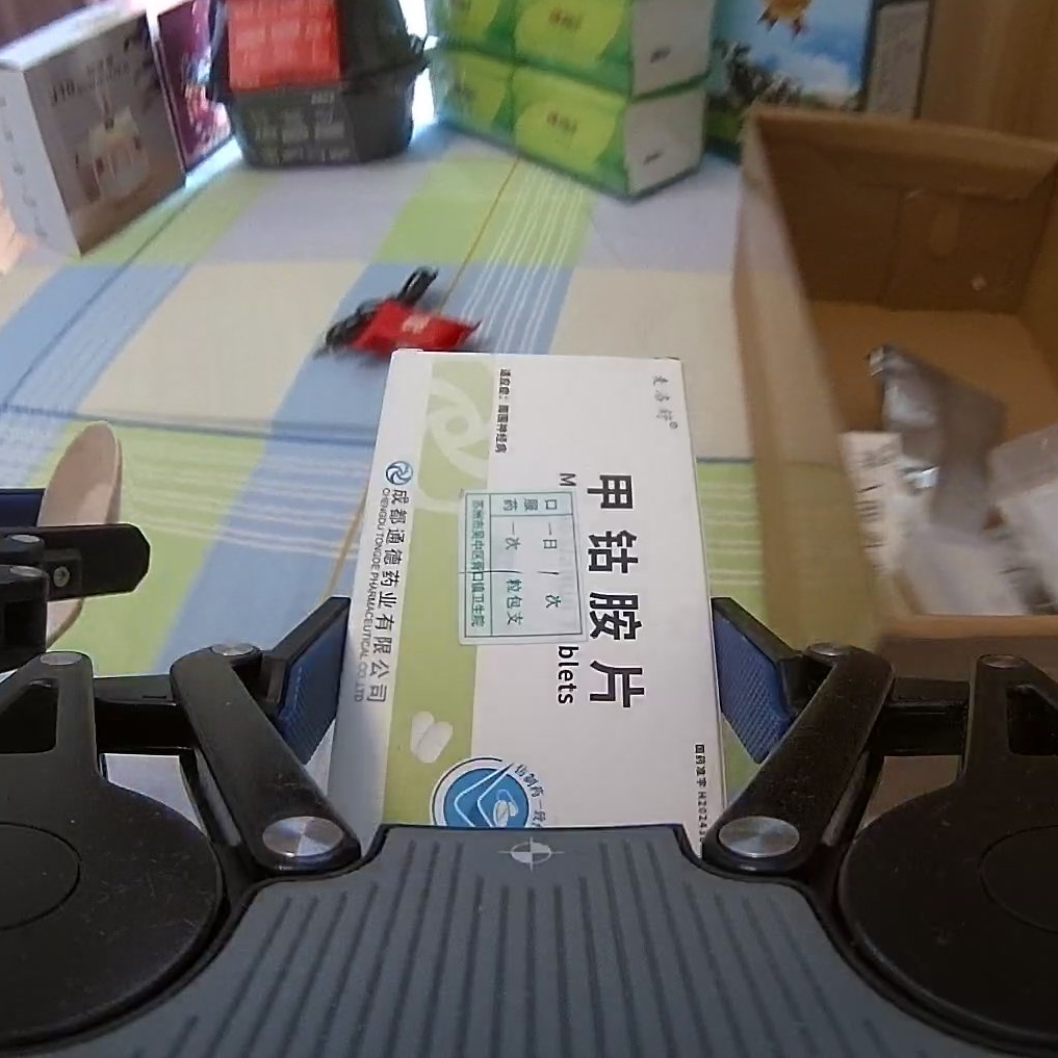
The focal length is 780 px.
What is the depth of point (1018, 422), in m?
0.384
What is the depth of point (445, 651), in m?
0.127
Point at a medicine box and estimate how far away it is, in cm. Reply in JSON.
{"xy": [542, 557], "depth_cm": 13.8}
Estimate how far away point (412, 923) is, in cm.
4.8
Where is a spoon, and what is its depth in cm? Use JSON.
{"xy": [83, 476], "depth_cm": 20.2}
